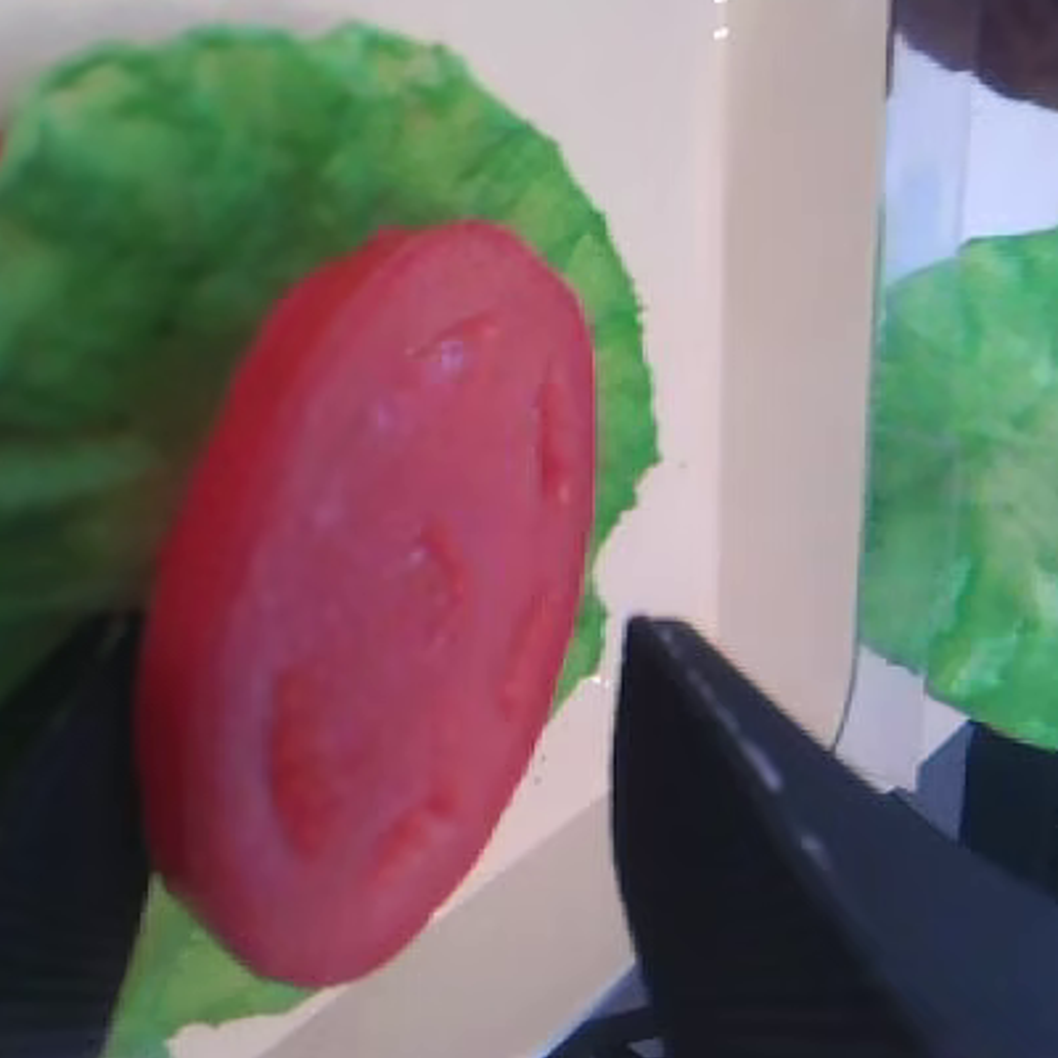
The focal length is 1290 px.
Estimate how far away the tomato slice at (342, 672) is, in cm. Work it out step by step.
Physical size ≈ 7.1 cm
Endpoints: (258, 972), (469, 221)
Size in pixels = sqrt((469 - 258)^2 + (972 - 221)^2) = 780 px
Depth = focal length * physical size / size in pixels = 1290 * 7.1 / 780 = 11.7 cm
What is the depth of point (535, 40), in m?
0.187
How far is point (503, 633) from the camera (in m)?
0.140
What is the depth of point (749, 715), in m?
0.096
